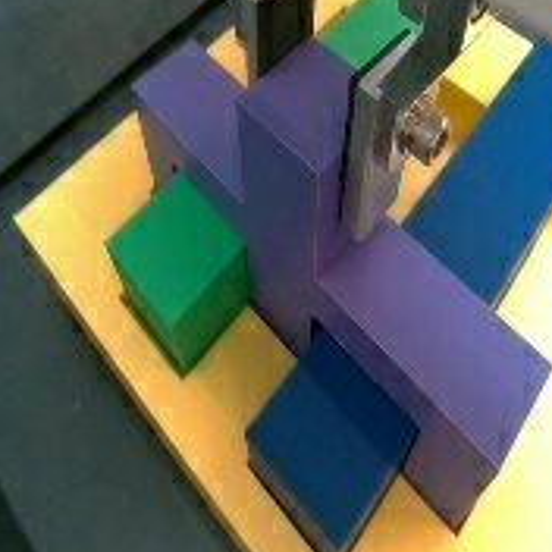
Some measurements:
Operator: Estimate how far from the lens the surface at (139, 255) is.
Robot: 170 mm
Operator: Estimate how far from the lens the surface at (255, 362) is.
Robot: 184 mm
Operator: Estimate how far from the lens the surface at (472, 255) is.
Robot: 166 mm
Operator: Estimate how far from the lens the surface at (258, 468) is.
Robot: 156 mm
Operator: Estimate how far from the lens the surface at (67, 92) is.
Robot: 303 mm
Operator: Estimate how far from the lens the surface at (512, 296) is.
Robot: 190 mm
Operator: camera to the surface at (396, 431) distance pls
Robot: 142 mm
